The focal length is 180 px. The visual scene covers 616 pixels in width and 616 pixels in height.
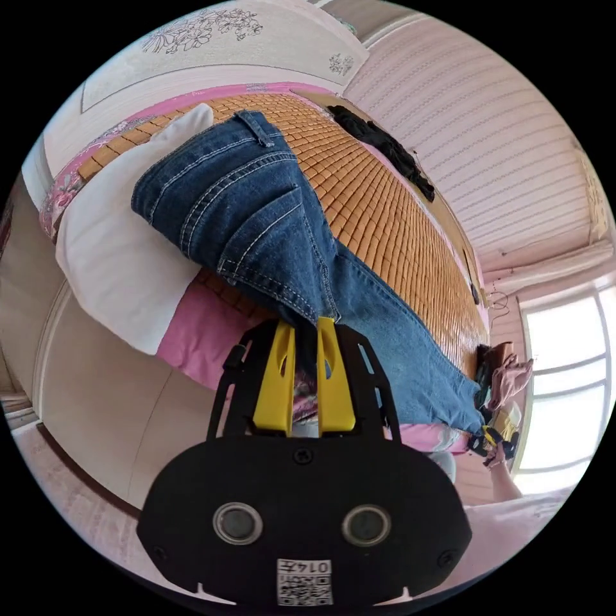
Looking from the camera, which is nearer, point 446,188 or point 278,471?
point 278,471

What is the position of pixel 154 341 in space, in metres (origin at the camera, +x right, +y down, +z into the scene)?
(-0.172, 0.029, 0.156)

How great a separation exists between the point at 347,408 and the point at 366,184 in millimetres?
575

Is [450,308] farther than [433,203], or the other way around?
[433,203]

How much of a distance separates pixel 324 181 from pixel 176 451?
967 mm

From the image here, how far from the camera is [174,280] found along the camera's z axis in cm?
16.3

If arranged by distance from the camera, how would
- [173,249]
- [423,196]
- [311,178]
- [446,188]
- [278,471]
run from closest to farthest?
[278,471] < [173,249] < [311,178] < [423,196] < [446,188]

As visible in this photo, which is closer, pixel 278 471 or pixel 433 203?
pixel 278 471

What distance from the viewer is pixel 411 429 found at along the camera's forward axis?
0.339 meters

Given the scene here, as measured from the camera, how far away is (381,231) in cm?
41.1

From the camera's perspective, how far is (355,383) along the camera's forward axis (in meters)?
0.076

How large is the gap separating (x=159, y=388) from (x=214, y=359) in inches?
21.65

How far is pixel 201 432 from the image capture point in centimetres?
52.0

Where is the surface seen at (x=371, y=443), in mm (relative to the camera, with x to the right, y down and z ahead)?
(20, 42, 49)

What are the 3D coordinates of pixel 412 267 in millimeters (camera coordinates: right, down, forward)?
(286, -133, 457)

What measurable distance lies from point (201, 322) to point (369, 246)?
35.0 centimetres

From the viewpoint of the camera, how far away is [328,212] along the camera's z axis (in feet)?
1.064

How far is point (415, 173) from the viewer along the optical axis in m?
0.724

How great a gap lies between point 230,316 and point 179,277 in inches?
2.94

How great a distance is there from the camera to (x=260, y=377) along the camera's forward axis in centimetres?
7.7

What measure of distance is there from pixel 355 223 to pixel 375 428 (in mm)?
393

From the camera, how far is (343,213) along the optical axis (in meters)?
0.347

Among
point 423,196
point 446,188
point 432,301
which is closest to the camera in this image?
point 432,301
